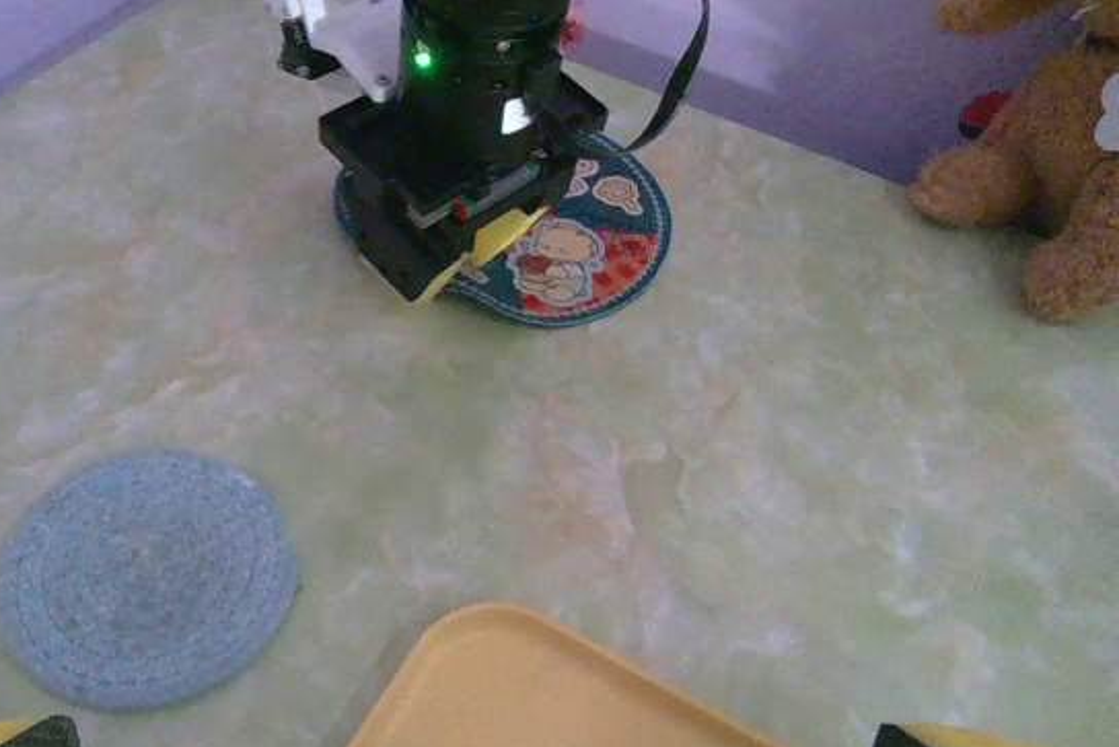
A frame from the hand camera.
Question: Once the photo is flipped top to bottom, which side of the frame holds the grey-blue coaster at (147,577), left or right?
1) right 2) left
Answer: 2) left

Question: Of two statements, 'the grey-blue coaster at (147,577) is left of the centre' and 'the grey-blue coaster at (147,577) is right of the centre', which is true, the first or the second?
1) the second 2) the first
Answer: 2) the first

